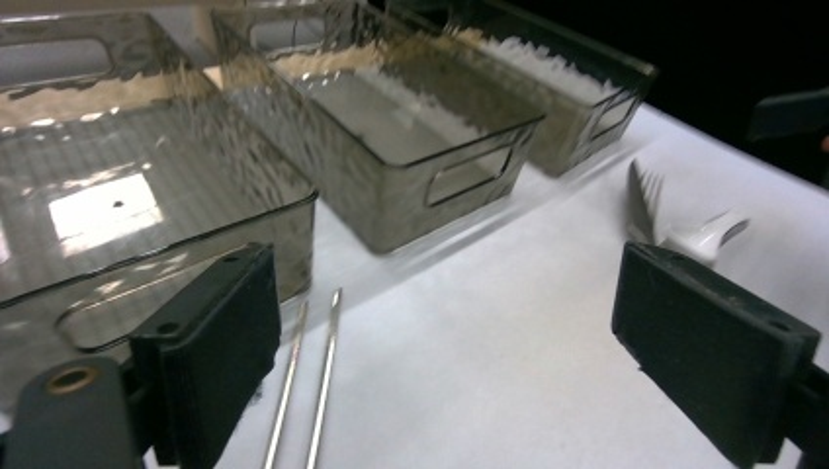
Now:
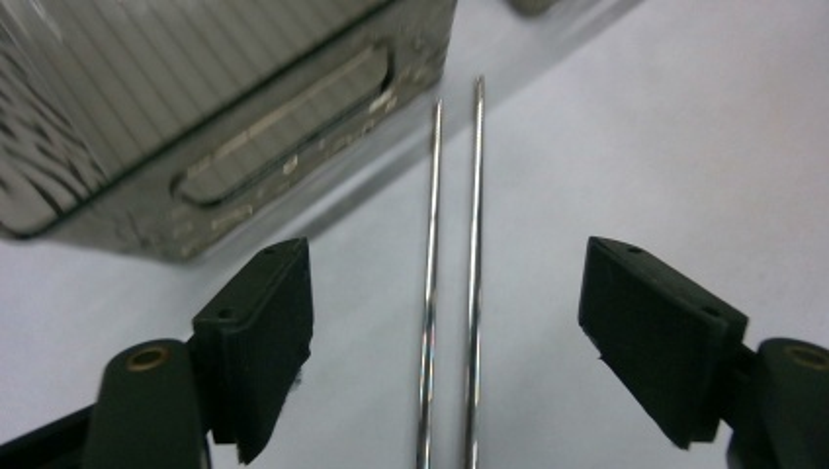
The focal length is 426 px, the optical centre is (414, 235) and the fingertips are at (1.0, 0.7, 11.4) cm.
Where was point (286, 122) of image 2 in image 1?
[167, 286]
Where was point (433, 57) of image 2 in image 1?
[300, 265]
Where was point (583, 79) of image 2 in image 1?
[416, 294]
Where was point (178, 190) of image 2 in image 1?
[62, 326]
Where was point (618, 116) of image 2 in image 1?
[442, 320]
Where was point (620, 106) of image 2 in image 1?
[443, 313]
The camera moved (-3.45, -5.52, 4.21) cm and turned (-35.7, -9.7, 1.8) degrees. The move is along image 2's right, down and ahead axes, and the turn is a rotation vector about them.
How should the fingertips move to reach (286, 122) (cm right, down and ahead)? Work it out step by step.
Match in image 1: (167, 286)
Lens distortion: small
Without the rotation = (167, 286) rotated by (35.7, 9.7, -1.8) degrees = (231, 15)
Shift in y = 15 − 122 = -107 px
Pixels from centre = 15 − 235 = -220 px
Depth = (focal length × move down − pixels from centre × move ahead) ÷ shift = (426 × (-5.52) − (-220) × 4.21) ÷ (-107) = (-2351.52 − (-926.2)) ÷ (-107) = -1425.32 ÷ (-107) = 13.3 cm
Right of the camera = (x − centre x) × depth ÷ focal length = (286 − 414) × 13.3 ÷ 426 = -4.0 cm
Down from the camera = (y − centre y) × depth ÷ focal length = (122 − 235) × 13.3 ÷ 426 = -3.5 cm
Offset = (right, down, depth) − fingertips = (-4.0, -3.5, 13.3) − (1.0, 0.7, 11.4) = (-5.0, -4.2, 1.9) cm
Between the fingers? no
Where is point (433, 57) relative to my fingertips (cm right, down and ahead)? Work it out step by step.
Match in image 1: (300, 265)
Lens distortion: small
Without the rotation = (300, 265) rotated by (35.7, 9.7, -1.8) degrees = (361, -21)
Shift in y = -21 − 57 = -78 px
Pixels from centre = -21 − 235 = -256 px
Depth = (focal length × move down − pixels from centre × move ahead) ÷ shift = (426 × (-5.52) − (-256) × 4.21) ÷ (-78) = (-2351.52 − (-1077.76)) ÷ (-78) = -1273.76 ÷ (-78) = 16.3 cm
Right of the camera = (x − centre x) × depth ÷ focal length = (433 − 414) × 16.3 ÷ 426 = 0.7 cm
Down from the camera = (y − centre y) × depth ÷ focal length = (57 − 235) × 16.3 ÷ 426 = -6.8 cm
Offset = (right, down, depth) − fingertips = (0.7, -6.8, 16.3) − (1.0, 0.7, 11.4) = (-0.3, -7.5, 4.9) cm
Between the fingers? no
